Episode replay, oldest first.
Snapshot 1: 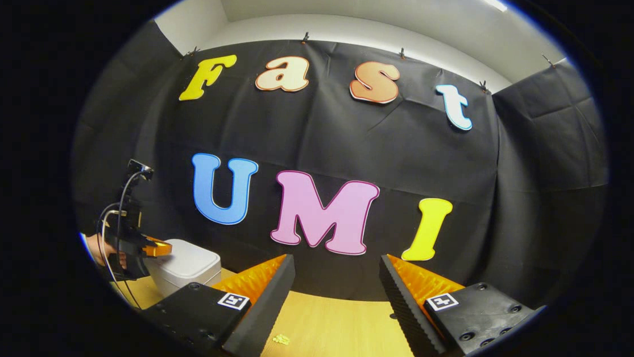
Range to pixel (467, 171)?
approx. 0.546 m
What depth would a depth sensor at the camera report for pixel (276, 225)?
approx. 0.646 m
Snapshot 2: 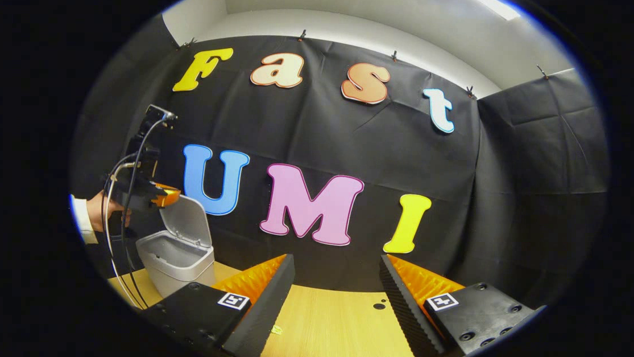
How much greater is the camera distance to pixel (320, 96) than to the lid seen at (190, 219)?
approx. 0.192 m
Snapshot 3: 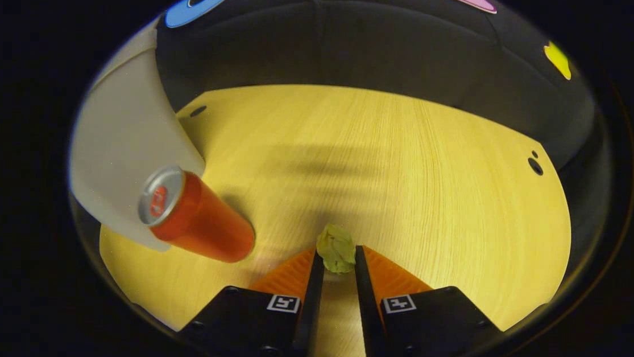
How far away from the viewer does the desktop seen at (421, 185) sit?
approx. 0.191 m
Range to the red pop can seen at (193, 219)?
approx. 0.092 m
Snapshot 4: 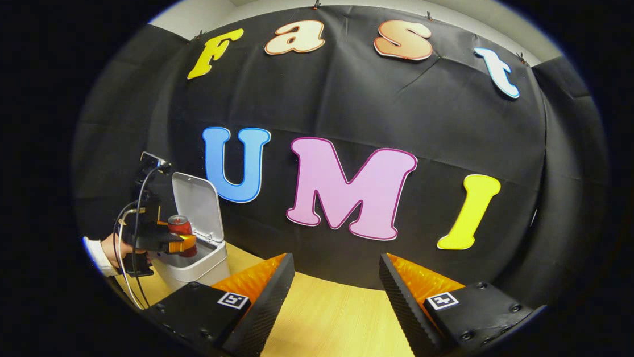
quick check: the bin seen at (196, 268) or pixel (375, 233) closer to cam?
the bin seen at (196, 268)
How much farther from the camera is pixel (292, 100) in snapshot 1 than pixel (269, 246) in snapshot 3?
0.471 m
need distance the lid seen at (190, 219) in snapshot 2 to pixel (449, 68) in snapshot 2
approx. 1.559 m
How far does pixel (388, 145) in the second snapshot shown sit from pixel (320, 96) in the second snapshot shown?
approx. 0.347 m
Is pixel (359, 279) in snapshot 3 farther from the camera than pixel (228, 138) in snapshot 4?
no
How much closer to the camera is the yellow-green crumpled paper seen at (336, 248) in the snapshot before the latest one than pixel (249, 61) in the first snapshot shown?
0.524 m
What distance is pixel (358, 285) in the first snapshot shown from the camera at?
approx. 0.629 m
